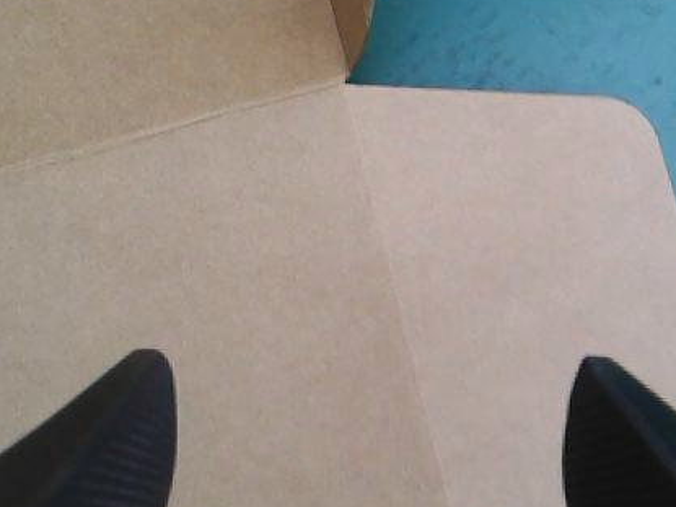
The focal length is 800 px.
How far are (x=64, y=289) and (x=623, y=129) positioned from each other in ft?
0.679

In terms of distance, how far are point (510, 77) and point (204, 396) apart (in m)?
0.157

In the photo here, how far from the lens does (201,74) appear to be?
295mm

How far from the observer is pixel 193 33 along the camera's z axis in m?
0.296

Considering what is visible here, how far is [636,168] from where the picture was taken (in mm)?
277

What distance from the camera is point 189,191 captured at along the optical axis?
293mm

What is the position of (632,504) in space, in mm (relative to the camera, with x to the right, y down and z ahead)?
(35, 30, 98)

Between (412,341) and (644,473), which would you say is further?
(412,341)

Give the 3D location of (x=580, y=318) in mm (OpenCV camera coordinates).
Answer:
(83, 22, 277)

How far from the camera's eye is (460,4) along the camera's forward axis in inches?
11.35

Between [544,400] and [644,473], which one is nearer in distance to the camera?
[644,473]

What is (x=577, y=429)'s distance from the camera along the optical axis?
0.117 meters

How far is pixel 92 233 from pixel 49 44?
0.242 ft

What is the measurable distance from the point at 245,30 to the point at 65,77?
0.227 feet

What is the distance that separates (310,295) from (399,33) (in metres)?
0.101

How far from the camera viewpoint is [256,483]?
0.285 meters

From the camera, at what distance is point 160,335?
29.1cm

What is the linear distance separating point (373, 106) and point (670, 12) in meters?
0.111

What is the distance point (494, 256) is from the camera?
0.920 feet

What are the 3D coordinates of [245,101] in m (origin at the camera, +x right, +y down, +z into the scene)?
(-0.034, -0.056, 0.293)
